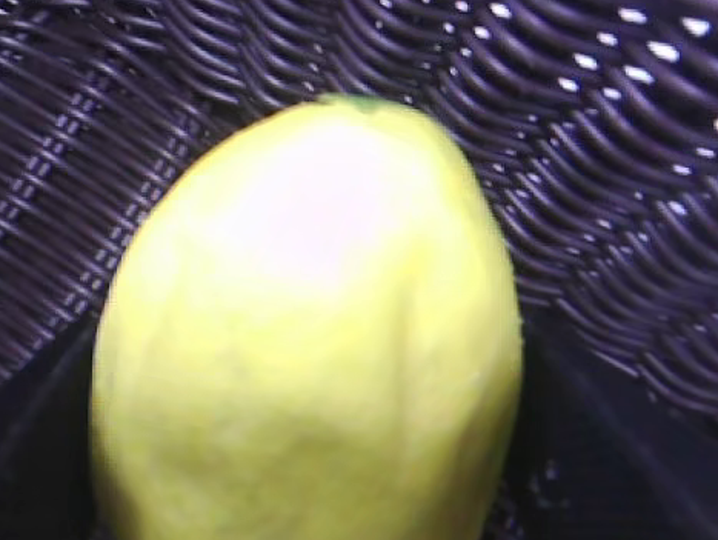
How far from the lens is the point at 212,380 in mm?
87

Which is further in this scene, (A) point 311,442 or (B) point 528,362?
(B) point 528,362

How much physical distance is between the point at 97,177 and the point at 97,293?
0.096 ft

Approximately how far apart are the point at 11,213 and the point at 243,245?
0.12m

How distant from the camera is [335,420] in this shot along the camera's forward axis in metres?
0.09

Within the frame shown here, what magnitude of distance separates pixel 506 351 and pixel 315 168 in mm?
37

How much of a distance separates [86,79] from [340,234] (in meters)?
0.13

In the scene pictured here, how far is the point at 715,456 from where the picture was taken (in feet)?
0.28

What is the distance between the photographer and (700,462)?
0.274 feet

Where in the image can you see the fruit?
(306,373)

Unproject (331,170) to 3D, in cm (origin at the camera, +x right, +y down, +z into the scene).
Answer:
(-0.3, -1.2, 9.2)

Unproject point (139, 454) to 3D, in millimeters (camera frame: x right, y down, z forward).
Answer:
(-27, 23, 94)

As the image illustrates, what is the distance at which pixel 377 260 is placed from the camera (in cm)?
8.8

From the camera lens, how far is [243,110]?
190 mm

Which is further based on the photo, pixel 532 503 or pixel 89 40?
pixel 89 40

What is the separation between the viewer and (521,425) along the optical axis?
4.55 inches

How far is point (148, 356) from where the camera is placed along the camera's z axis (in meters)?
0.09
